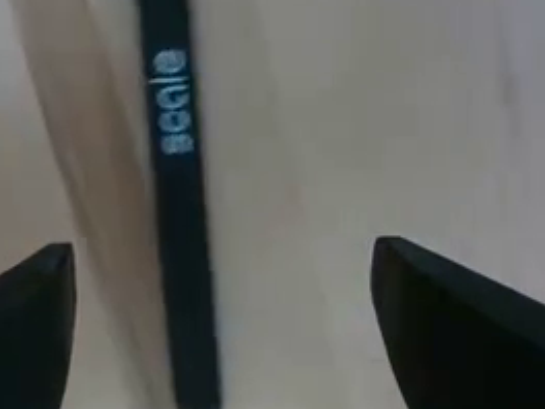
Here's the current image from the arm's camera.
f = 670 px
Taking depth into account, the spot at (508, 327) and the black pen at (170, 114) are 65 mm apart.
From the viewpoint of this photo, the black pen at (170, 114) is 118 mm away.
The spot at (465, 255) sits 149 mm from the camera.
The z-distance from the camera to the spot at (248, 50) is 126 mm.
